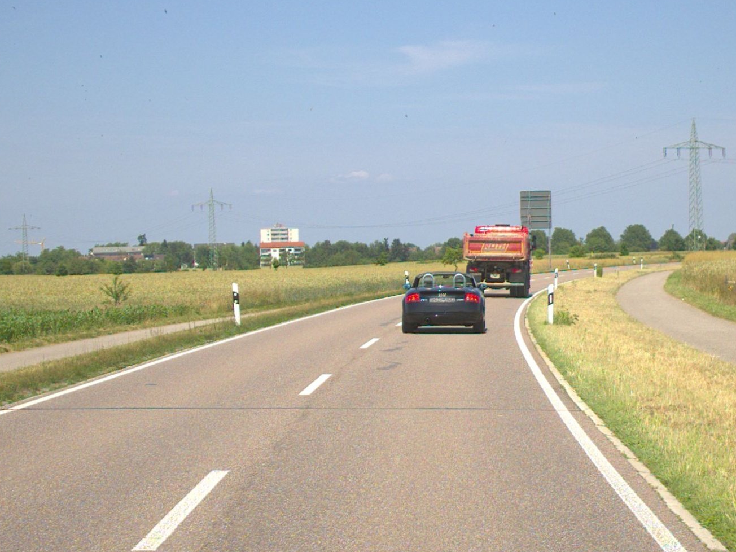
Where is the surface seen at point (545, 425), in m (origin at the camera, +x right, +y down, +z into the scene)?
(1.67, 1.40, 18.18)

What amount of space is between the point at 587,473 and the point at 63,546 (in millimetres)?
4978

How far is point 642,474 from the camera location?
14.2 metres

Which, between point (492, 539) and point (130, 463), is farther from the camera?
point (130, 463)

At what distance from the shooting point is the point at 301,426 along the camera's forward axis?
17.7 meters

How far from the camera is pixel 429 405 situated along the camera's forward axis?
2033cm

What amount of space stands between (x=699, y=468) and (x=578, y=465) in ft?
3.49

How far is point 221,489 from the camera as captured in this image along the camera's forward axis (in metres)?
12.9

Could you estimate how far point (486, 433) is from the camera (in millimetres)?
17244

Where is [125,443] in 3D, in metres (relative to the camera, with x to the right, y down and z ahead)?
(-2.02, 1.39, 16.22)

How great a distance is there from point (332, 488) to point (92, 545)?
111 inches

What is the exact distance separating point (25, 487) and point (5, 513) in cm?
126

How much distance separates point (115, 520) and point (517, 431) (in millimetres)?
6661

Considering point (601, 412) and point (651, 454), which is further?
point (601, 412)

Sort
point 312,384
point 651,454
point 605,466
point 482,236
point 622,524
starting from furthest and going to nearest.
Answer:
point 482,236 → point 312,384 → point 651,454 → point 605,466 → point 622,524

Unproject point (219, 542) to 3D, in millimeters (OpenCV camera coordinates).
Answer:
(-815, 1461, 10682)

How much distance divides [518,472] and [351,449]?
1986 millimetres

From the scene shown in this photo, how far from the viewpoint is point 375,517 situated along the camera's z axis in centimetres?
1161

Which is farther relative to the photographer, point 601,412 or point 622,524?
point 601,412

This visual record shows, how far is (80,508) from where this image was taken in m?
12.0

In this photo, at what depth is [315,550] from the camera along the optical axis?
10250mm

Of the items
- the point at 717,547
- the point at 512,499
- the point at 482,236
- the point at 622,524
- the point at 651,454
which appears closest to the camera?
the point at 717,547

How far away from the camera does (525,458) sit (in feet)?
49.6
